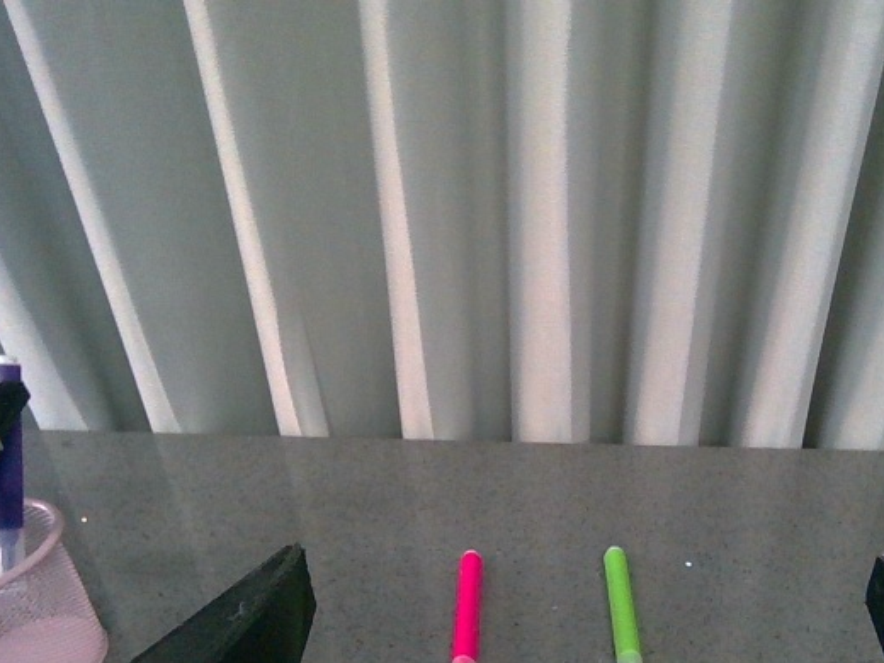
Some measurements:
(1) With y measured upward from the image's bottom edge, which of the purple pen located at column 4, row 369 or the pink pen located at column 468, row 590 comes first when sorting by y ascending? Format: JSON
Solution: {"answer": "the pink pen"}
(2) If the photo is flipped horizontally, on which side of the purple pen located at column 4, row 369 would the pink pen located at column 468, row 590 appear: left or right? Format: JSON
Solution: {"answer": "left"}
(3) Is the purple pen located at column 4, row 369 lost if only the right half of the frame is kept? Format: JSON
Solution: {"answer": "yes"}
